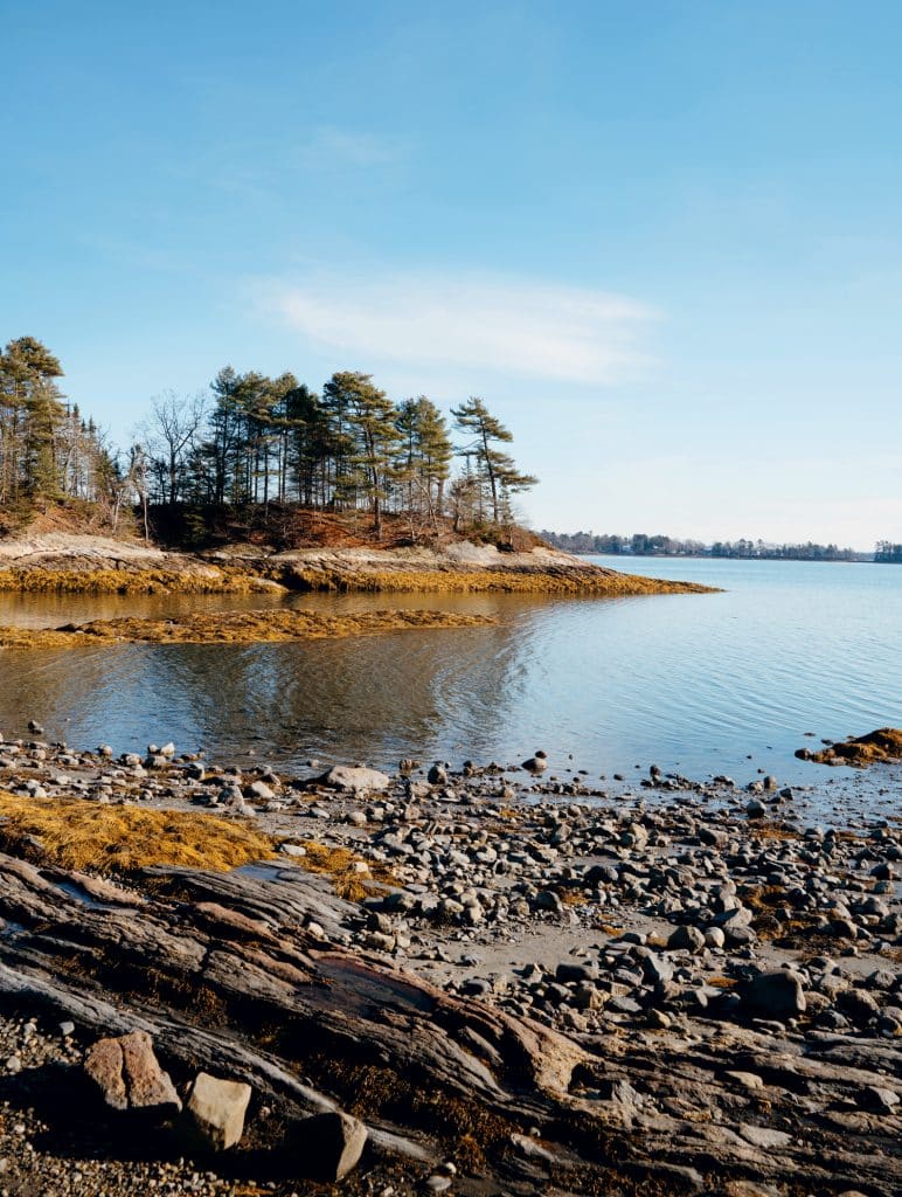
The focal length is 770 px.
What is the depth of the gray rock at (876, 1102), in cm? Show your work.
Opposite edges: (856, 1096), (901, 1104)
True size ≈ 40.3 cm
Size in the image = √((901 − 856)² + (1104 − 1096)²) = 46 px
Distance from the camera = focal length × true size ÷ size in the image = 770 × 40.3 ÷ 46 = 674.6 cm
